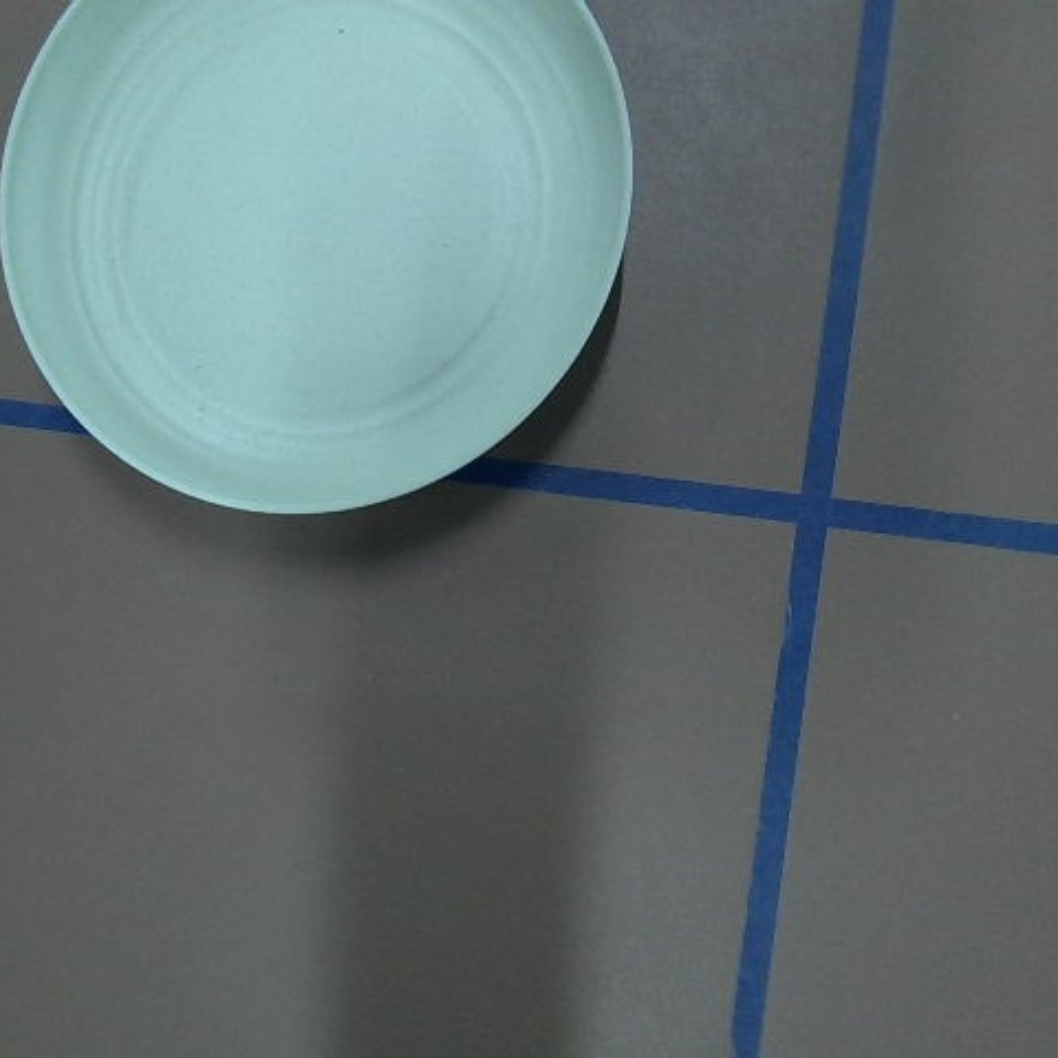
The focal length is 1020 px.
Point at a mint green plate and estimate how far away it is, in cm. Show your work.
Location: (311, 232)
Edge pixels: (3, 255), (620, 255)
Size in the image = 620 - 3 = 617 px
Physical size ≈ 22.3 cm
Distance from the camera = focal length × physical size / size in the image = 1020 × 22.3 / 617 = 36.9 cm
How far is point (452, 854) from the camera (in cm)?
36.6
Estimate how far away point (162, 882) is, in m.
0.383
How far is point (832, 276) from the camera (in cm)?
35.4
